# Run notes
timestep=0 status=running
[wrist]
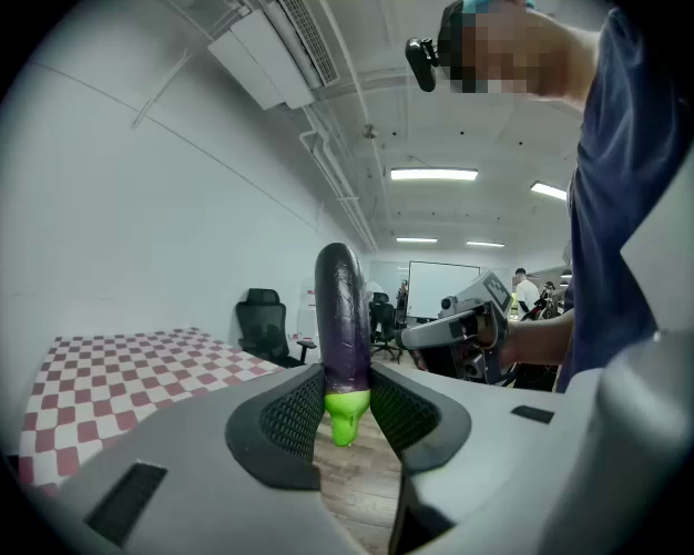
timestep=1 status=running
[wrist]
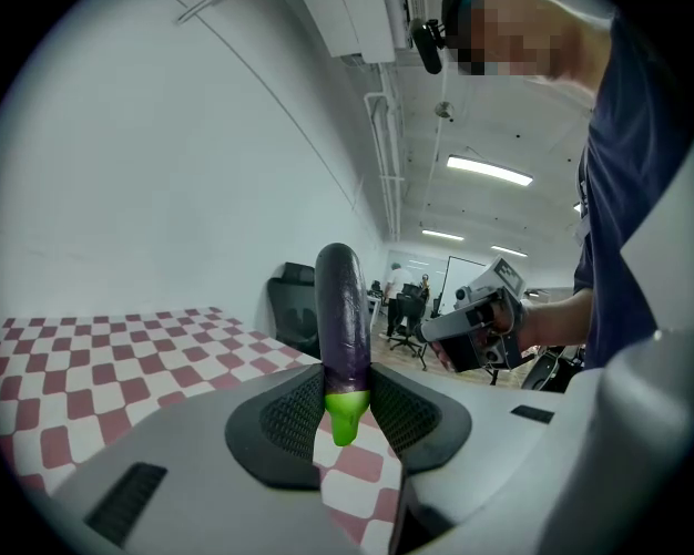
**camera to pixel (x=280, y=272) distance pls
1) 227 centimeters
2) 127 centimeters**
2

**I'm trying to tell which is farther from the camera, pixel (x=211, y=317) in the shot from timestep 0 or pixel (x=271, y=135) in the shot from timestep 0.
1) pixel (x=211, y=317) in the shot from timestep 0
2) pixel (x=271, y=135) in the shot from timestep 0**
2

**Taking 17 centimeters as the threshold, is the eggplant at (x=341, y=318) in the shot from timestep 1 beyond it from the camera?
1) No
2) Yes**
1

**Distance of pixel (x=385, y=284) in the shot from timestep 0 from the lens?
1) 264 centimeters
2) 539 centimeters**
2

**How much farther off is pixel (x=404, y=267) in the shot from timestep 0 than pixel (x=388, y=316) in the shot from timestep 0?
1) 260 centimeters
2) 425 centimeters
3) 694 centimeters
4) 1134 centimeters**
1

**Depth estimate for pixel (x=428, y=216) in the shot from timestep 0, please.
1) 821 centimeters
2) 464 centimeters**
2

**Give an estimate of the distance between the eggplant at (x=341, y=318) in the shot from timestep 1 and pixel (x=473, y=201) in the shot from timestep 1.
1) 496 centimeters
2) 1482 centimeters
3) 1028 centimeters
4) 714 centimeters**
1

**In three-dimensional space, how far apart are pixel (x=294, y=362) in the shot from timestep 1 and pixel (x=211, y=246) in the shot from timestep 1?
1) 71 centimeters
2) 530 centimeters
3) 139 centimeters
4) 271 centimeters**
1

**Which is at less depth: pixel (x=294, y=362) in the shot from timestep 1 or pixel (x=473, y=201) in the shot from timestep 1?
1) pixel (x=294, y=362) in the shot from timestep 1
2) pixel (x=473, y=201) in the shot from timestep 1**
1

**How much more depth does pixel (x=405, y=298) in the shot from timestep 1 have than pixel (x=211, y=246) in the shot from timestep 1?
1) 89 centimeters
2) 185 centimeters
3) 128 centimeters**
2

